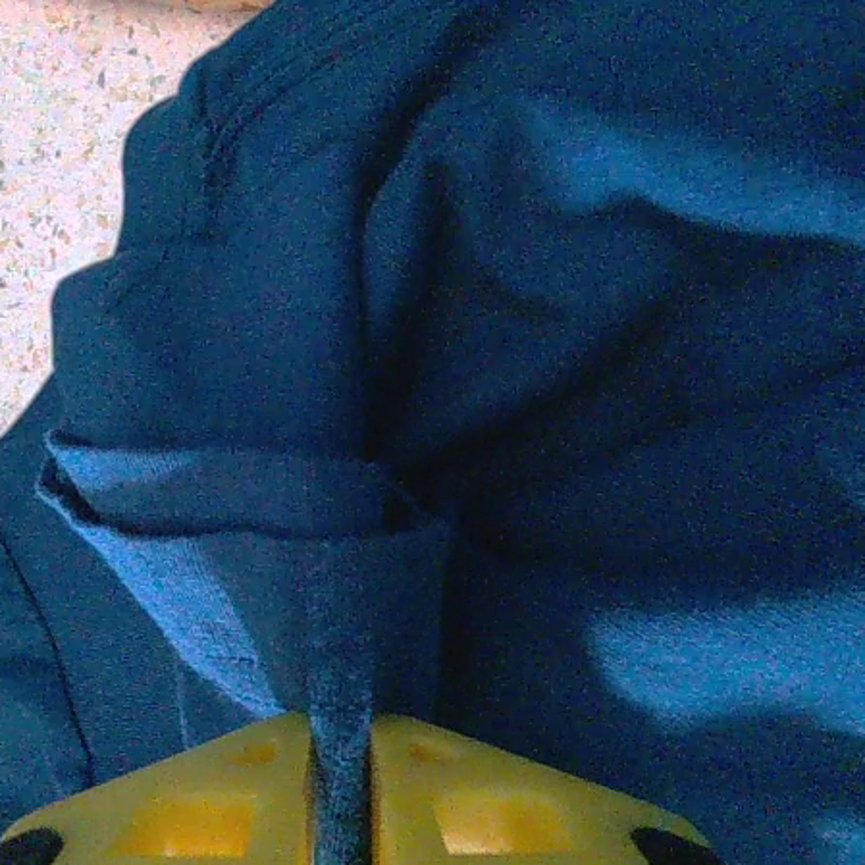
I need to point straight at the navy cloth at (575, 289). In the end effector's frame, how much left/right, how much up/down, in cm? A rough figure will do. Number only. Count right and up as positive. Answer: 4, 5
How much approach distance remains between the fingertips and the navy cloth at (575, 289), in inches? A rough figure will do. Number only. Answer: 2
